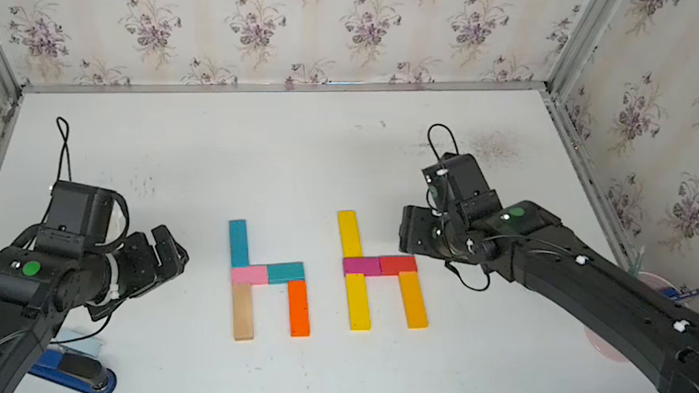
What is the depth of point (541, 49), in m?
1.221
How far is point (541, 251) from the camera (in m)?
0.568
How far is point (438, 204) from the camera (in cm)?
70.2
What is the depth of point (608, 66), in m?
1.147
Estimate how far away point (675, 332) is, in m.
0.461
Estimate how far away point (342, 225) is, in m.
1.015
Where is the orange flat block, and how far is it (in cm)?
(297, 292), 92.5 cm
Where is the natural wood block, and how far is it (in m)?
(242, 303), 0.915 m
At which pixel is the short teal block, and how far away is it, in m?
(277, 273), 0.943 m
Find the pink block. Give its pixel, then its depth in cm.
(258, 275), 94.0 cm
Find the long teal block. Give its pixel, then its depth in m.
(238, 230), 0.999 m
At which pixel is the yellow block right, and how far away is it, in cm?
(358, 310), 91.7 cm
